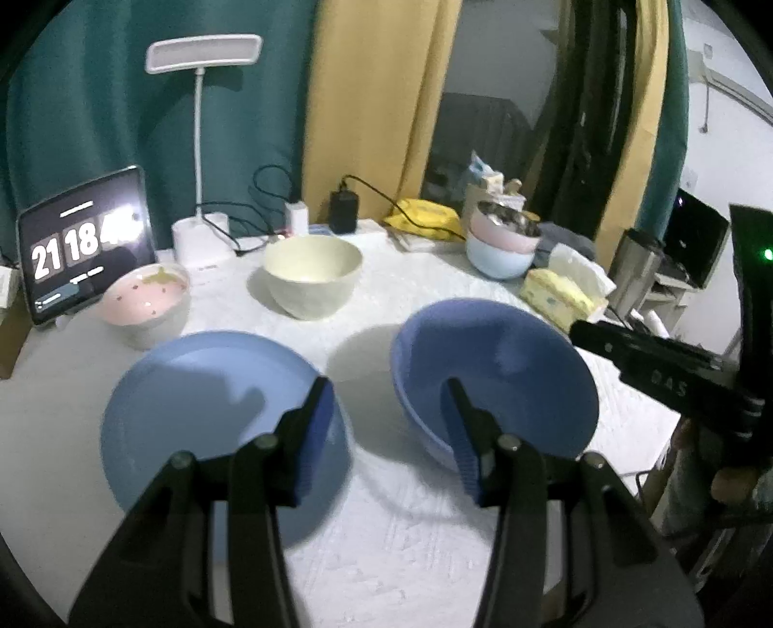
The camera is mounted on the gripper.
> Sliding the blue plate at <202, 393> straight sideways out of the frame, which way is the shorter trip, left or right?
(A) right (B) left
B
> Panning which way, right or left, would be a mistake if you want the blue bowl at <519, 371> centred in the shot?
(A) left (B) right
A
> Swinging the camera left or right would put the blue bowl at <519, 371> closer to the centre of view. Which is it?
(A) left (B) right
B
